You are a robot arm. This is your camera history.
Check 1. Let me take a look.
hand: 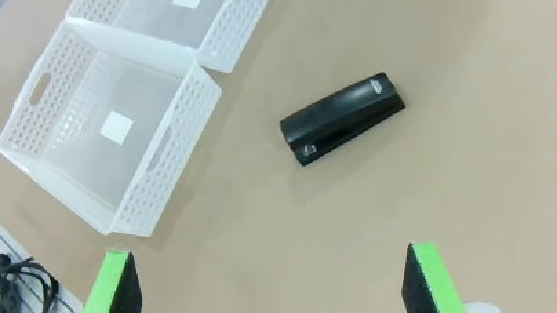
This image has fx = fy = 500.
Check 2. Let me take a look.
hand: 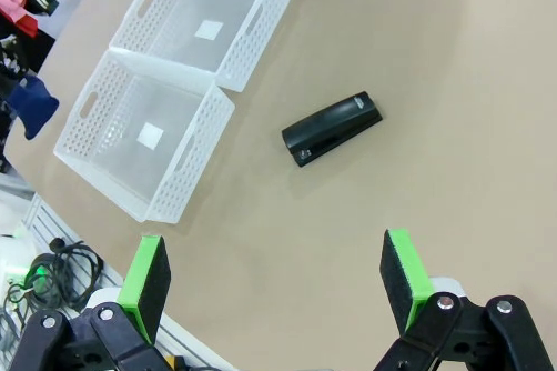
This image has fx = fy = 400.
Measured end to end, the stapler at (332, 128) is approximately 113 millimetres.
